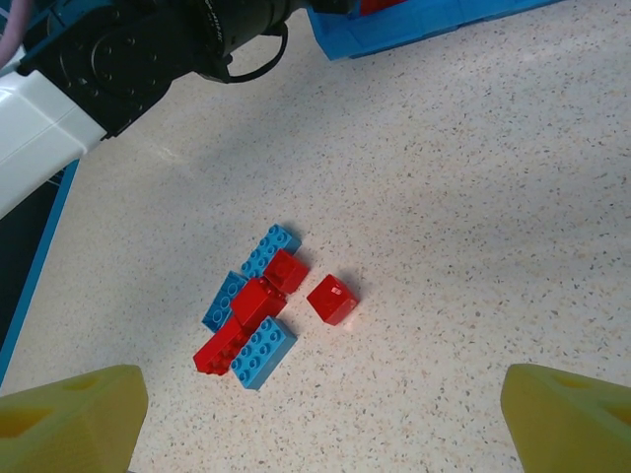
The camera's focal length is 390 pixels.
Q1. Suppose someone exchanges the positions of the red lego at pixel (331, 300) and the light blue brick at pixel (220, 310); where would the light blue brick at pixel (220, 310) sit relative to the red lego at pixel (331, 300) in the photo, left or right? Format: JSON
A1. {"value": "right"}

Q2. To tow the light blue brick at pixel (220, 310) further from the centre of the photo, which side of it should the rope be tied to, left or right? Format: JSON
A2. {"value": "left"}

